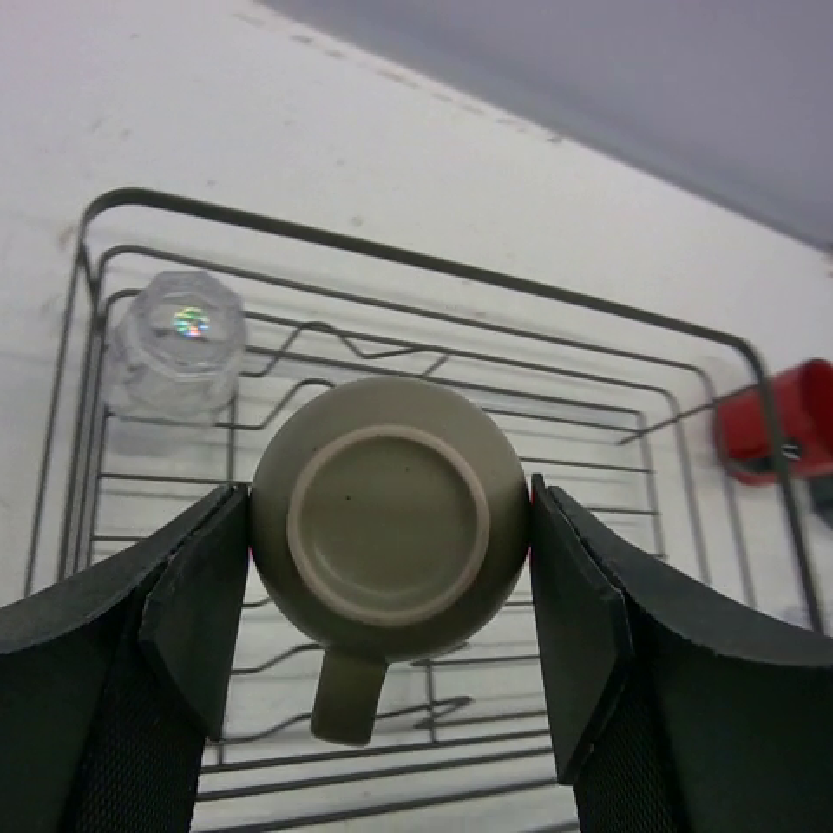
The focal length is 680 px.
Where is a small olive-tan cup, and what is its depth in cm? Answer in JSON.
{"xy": [391, 514], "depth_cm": 14.1}
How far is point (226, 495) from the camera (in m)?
0.14
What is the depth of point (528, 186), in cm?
56.0
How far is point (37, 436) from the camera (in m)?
0.33
